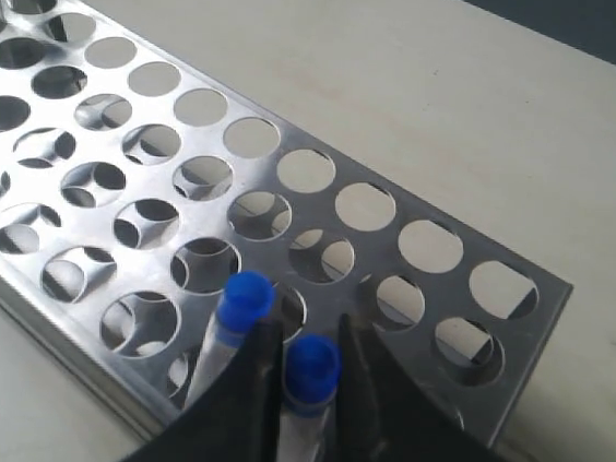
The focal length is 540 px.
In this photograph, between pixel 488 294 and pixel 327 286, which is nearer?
pixel 327 286

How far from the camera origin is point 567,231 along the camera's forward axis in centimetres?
29.7

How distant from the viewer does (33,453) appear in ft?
0.686

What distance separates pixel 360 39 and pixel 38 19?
22.3cm

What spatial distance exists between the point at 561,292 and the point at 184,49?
293 millimetres

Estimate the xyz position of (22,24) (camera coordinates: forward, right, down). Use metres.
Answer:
(0.234, -0.124, -0.090)

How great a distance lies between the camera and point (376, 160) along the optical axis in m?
0.319

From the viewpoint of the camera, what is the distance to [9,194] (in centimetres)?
18.0

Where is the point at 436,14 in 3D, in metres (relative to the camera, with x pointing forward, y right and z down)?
(0.418, 0.101, -0.170)

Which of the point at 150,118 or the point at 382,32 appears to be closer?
the point at 150,118

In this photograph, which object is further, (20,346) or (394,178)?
(394,178)

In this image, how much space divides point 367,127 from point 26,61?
0.189m

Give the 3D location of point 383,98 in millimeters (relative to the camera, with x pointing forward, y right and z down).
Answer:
(353, 50, -87)

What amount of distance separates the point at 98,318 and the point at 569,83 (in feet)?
1.164

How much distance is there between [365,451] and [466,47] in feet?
1.223

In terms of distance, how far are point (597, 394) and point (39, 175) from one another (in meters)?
0.245

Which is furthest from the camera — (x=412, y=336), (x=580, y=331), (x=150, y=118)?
(x=580, y=331)

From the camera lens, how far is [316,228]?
0.181 meters

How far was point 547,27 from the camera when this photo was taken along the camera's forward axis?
16.31 inches

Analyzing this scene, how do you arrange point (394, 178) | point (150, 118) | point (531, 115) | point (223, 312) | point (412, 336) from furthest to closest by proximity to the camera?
point (531, 115) → point (394, 178) → point (150, 118) → point (412, 336) → point (223, 312)

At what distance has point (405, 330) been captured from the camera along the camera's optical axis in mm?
159

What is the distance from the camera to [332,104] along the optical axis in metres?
0.345

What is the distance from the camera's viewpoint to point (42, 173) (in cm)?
18.8
